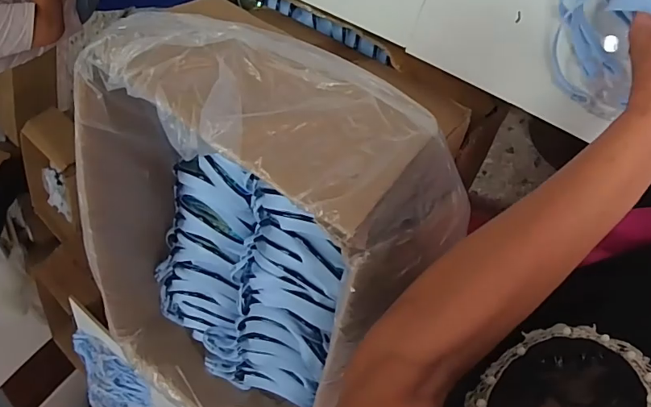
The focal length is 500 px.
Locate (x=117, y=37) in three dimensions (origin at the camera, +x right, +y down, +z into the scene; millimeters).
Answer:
(-217, -146, 440)

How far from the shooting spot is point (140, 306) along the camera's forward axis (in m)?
0.819

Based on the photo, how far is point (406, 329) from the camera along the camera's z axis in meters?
0.319

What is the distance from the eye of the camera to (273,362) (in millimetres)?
729

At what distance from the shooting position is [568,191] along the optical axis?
0.298 meters

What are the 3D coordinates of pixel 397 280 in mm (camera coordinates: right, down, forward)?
(57, 62, 400)

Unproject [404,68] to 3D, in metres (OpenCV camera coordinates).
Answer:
(0.096, -0.171, 0.611)

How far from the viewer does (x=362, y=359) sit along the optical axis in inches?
12.90

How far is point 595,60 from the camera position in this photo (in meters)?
0.446

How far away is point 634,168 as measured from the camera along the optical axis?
0.289 m

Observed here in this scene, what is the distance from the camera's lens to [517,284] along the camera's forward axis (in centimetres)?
30.2

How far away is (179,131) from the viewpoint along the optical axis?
41.4 centimetres
